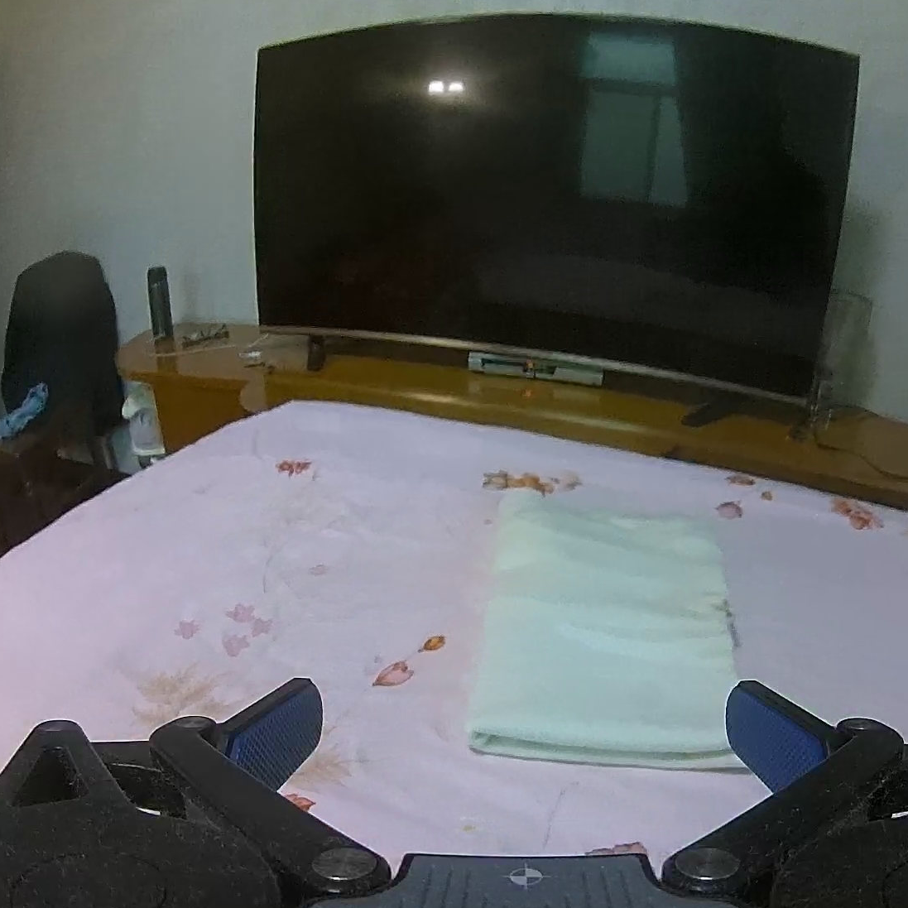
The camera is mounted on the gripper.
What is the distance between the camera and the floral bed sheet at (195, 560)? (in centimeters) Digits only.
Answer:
48.3
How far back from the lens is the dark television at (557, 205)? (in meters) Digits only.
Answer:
1.014
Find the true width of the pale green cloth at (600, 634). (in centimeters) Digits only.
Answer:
17.3
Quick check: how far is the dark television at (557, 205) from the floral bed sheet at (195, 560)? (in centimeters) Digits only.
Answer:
88.3
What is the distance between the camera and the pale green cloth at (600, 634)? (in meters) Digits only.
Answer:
0.417
